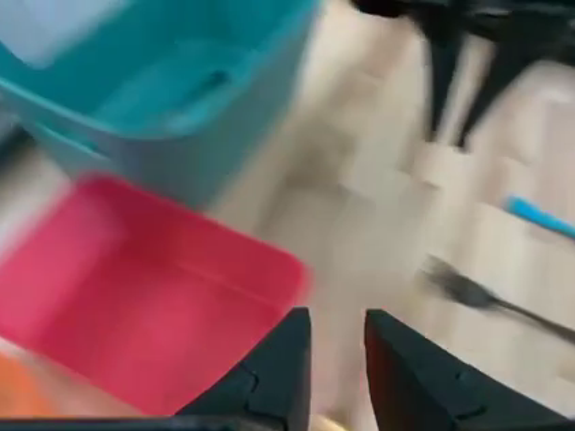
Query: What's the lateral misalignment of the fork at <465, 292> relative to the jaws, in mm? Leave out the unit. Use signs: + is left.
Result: -127
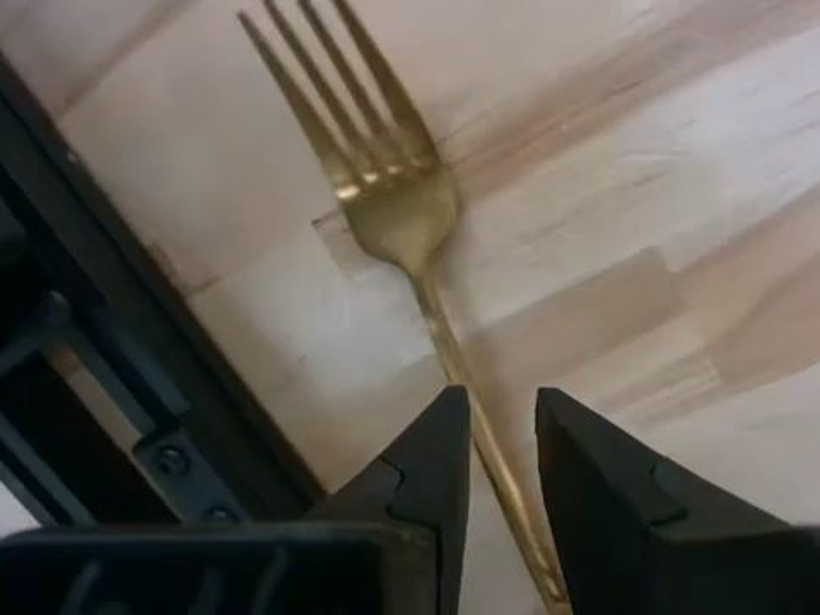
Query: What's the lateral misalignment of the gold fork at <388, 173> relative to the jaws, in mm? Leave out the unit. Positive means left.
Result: 25
